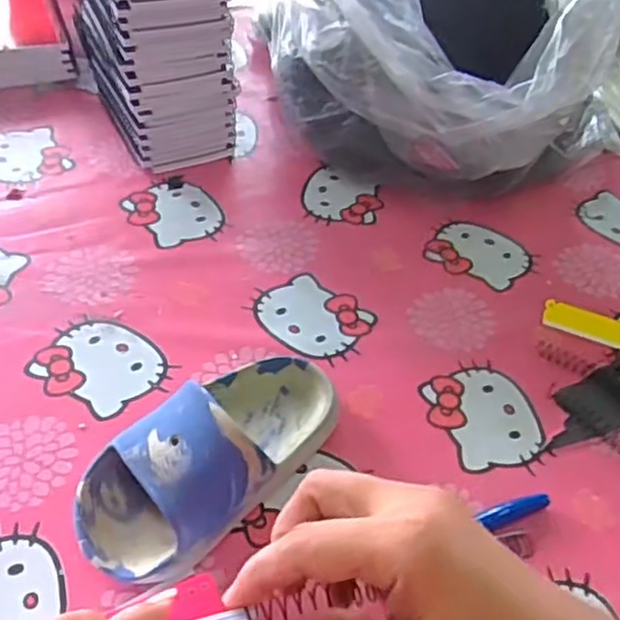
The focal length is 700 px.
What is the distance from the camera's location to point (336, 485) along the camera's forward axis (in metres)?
0.273

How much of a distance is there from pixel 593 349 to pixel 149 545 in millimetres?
347

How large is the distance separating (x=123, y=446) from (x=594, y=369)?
13.25 inches

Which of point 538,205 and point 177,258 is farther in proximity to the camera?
point 538,205

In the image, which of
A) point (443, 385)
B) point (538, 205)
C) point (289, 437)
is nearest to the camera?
point (289, 437)

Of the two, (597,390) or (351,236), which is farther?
(351,236)

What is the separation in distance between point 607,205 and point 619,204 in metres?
0.012

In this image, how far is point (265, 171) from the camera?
656 mm

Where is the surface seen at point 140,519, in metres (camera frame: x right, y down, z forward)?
(-0.097, 0.119, 0.403)

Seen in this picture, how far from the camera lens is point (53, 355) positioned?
0.485 metres

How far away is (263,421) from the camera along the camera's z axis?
452 mm

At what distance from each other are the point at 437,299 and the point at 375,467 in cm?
15.9

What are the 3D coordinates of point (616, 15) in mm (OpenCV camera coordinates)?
(260, -251, 597)

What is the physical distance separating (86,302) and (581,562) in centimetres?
37.3

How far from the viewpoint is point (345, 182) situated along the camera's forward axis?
0.645 metres

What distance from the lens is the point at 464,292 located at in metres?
0.566

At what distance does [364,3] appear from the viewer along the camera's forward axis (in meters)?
0.533

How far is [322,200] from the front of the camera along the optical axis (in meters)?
0.625

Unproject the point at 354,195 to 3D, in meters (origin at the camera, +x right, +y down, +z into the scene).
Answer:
(0.040, -0.103, 0.635)

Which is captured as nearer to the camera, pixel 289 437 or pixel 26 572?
pixel 26 572

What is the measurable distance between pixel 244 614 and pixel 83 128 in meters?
0.524

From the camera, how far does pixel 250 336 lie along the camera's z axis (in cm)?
51.3

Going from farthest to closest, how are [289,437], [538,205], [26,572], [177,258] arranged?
[538,205]
[177,258]
[289,437]
[26,572]
